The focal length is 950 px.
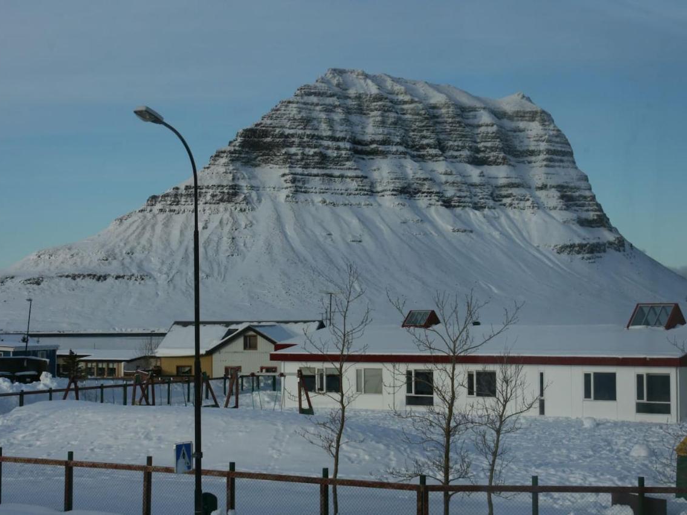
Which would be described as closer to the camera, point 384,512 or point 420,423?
point 384,512

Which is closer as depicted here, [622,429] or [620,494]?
[620,494]

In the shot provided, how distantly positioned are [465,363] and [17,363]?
105ft

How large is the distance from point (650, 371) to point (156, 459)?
20362 millimetres

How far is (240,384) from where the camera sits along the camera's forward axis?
5463 cm

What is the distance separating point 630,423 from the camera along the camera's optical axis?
35.4 metres

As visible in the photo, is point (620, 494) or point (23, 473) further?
point (23, 473)

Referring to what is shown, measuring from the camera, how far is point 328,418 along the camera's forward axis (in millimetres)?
30717

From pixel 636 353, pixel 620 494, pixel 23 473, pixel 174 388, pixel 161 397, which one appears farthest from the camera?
pixel 174 388

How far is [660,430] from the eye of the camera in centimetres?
3268

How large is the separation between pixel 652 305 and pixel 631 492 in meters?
30.8

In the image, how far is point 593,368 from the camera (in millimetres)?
37579

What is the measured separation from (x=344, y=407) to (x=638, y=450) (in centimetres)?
1136

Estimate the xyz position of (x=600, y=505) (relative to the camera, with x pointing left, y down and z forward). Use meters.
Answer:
(-5.13, 4.94, 18.93)

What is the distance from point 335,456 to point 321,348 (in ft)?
82.8

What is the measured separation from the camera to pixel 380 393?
41571mm

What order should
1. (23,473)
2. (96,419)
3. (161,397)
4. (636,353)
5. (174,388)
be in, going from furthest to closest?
(174,388), (161,397), (636,353), (96,419), (23,473)

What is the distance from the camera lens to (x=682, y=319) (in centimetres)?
4461

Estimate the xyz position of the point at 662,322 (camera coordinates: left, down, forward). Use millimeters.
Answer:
(-14825, 3034, 44134)

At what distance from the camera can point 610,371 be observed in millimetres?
37269

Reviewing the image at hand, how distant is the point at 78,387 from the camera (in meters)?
39.0

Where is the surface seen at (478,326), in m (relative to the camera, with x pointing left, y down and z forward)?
(-7.18, 3.67, 50.60)

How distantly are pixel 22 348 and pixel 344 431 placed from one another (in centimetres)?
4888
